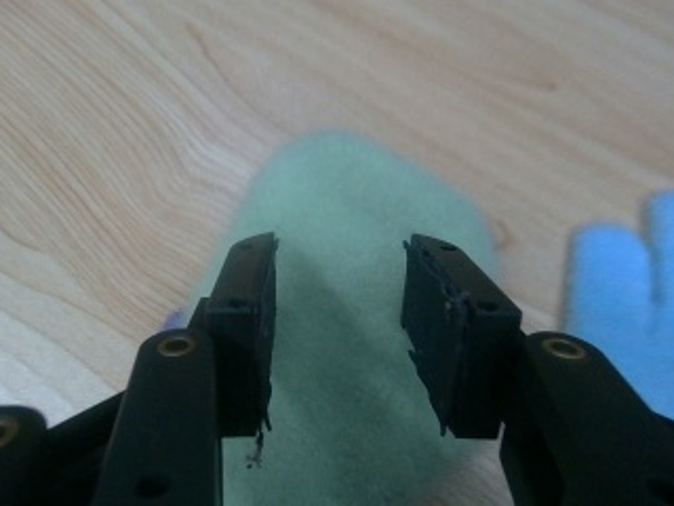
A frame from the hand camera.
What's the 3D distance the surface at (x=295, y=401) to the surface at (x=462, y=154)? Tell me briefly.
The distance is about 9.6 cm.

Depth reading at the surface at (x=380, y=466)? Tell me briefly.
Around 10.9 cm.

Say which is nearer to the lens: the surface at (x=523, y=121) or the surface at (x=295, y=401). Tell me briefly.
The surface at (x=295, y=401).

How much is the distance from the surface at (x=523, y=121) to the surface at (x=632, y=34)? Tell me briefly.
Close to 6.3 cm.

